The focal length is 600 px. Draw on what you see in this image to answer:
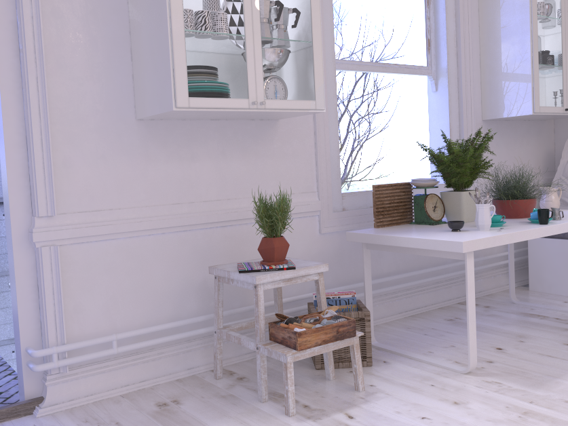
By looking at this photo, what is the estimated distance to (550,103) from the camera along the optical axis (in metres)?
4.12

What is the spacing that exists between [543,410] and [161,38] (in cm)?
211

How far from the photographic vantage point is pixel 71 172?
2.60 m

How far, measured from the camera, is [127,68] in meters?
2.73

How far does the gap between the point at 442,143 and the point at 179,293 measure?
2252 millimetres

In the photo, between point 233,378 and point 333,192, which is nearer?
point 233,378

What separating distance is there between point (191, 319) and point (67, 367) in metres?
0.61

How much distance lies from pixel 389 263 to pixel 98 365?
190cm

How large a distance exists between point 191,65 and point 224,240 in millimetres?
958

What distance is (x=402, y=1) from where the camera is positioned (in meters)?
4.01

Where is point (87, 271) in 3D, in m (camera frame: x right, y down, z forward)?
(-0.87, 0.26, 2.65)

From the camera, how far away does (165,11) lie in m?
2.44

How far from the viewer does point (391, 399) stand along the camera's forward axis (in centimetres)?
251

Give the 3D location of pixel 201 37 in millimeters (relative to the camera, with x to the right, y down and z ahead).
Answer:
(-345, -738, 2512)

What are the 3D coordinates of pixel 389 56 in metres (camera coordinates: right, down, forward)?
(0.69, -1.03, 3.95)

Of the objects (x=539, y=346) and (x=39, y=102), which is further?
(x=539, y=346)

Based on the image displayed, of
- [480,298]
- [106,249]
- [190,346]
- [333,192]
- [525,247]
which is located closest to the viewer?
[106,249]

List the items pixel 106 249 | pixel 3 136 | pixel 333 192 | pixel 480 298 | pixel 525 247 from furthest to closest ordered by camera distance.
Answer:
pixel 525 247
pixel 480 298
pixel 333 192
pixel 106 249
pixel 3 136

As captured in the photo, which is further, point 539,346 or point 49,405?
point 539,346

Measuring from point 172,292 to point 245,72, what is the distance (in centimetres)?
110

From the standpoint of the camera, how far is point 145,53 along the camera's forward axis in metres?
2.62

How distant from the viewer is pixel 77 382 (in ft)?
8.63

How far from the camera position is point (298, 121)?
3336 mm
